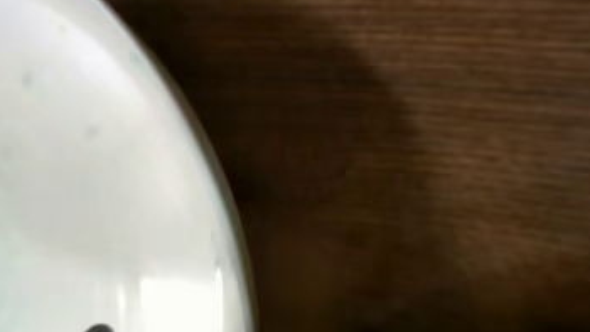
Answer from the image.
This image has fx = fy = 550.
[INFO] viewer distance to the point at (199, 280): 12.8 cm
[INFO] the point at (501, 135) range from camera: 13.0 cm
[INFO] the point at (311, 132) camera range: 13.9 cm
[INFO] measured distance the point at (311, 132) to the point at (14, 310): 9.4 cm
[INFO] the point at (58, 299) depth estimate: 13.8 cm
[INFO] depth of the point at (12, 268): 14.0 cm
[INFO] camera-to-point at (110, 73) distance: 12.2 cm
